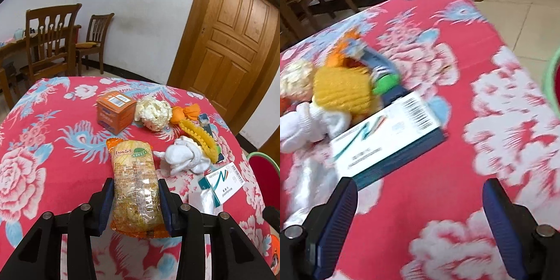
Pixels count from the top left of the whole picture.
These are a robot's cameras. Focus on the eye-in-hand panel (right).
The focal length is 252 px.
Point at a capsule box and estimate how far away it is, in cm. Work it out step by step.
Location: (389, 138)
Opposite edges: (337, 175), (432, 109)
Apparent span = sqrt((432 - 337)^2 + (175 - 109)^2) = 116 px
Actual span ≈ 9.2 cm
Distance from the camera = focal length * actual span / apparent span = 252 * 9.2 / 116 = 20.0 cm
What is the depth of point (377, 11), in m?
0.42
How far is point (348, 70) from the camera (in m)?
0.24
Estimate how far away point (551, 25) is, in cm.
107.3
